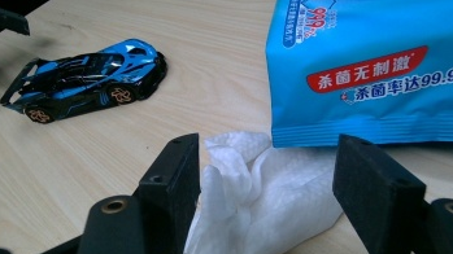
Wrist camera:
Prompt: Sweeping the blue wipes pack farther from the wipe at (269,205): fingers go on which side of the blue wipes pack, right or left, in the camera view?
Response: Left.

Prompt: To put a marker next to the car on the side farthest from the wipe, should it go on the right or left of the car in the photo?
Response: Left.

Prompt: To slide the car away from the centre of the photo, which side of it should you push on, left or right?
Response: Right.

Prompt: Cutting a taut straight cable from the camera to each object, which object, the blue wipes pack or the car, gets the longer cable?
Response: The car.

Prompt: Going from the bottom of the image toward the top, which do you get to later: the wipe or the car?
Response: The car.

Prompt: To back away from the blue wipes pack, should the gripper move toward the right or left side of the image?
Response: Left.

